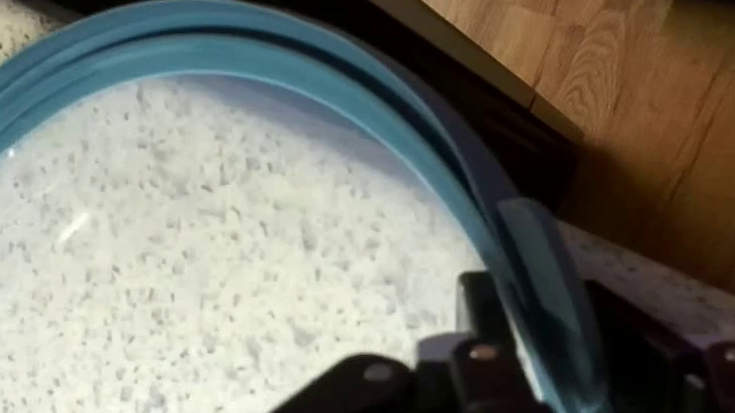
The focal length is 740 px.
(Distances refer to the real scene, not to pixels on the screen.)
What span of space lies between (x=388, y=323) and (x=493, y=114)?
0.53 m

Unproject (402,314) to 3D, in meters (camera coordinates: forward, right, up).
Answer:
(0.190, 0.009, -0.028)

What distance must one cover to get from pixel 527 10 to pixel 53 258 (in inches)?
36.74

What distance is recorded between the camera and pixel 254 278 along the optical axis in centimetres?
21.5

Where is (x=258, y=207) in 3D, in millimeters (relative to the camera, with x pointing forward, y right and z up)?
(216, -31, 0)

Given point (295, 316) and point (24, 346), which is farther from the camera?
point (24, 346)

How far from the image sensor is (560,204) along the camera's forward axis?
1.02m

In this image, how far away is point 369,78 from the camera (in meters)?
0.18

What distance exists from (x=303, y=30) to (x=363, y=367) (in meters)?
0.10

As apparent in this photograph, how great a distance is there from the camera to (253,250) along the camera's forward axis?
0.707 feet

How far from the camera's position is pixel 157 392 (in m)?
0.23

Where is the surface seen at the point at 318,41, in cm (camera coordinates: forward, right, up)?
(18.2, -1.2, 4.0)

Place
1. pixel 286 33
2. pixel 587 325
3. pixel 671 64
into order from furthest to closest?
pixel 671 64 > pixel 286 33 > pixel 587 325

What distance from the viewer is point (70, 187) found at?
25.6 cm

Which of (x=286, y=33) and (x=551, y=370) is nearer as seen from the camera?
(x=551, y=370)

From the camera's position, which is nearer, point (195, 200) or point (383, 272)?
point (383, 272)

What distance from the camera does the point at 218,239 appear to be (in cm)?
22.3

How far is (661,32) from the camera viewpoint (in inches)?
38.45

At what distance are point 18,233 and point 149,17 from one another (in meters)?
0.10

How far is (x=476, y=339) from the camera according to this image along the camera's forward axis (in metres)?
0.13

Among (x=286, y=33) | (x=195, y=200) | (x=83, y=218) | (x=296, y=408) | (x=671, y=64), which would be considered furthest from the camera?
(x=671, y=64)

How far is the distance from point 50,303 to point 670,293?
19.9 cm

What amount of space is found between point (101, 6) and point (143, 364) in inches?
6.88
